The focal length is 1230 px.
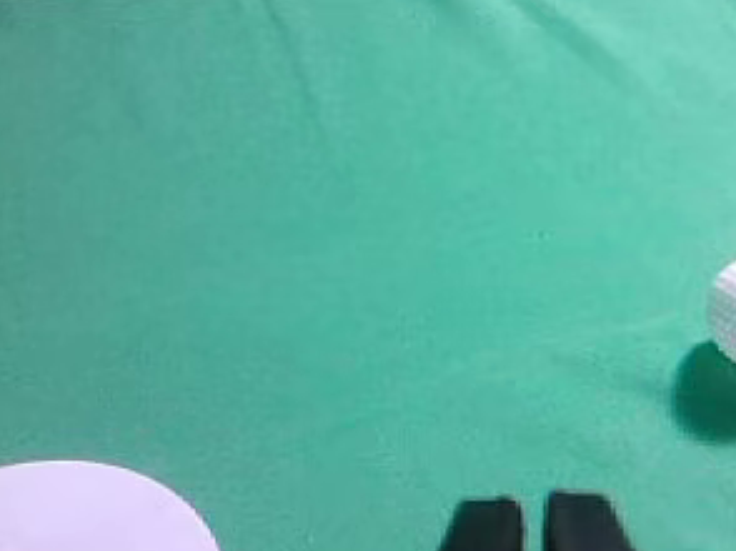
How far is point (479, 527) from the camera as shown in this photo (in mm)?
109

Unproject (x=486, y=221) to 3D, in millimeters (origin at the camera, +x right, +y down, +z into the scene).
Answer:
(49, -22, 503)

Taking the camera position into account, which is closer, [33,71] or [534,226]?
[534,226]

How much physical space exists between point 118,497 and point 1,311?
12.2cm

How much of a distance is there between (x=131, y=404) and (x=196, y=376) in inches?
0.96

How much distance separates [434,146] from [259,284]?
107 millimetres

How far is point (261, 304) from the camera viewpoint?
1.597 feet

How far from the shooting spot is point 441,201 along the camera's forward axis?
0.517 m

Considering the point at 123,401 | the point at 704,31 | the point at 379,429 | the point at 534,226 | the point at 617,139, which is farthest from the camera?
the point at 704,31

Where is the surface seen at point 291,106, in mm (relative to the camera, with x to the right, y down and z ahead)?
(-35, -79, 585)

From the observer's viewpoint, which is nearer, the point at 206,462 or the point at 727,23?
the point at 206,462

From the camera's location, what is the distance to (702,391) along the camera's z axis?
41.8cm

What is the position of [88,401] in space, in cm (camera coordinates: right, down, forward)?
(-9.9, 4.5, 46.1)

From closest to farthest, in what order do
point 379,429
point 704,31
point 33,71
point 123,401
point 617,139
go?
point 379,429 < point 123,401 < point 617,139 < point 704,31 < point 33,71

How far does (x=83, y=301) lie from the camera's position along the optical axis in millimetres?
503

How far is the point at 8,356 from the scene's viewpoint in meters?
0.485

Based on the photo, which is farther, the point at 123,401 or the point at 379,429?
the point at 123,401

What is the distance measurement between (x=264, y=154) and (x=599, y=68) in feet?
0.529

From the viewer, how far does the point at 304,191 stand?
0.536 meters

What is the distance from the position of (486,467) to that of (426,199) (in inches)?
5.78

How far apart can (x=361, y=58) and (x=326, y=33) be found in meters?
0.031

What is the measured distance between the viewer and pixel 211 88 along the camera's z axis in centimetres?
60.5

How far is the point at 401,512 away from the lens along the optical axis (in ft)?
1.320
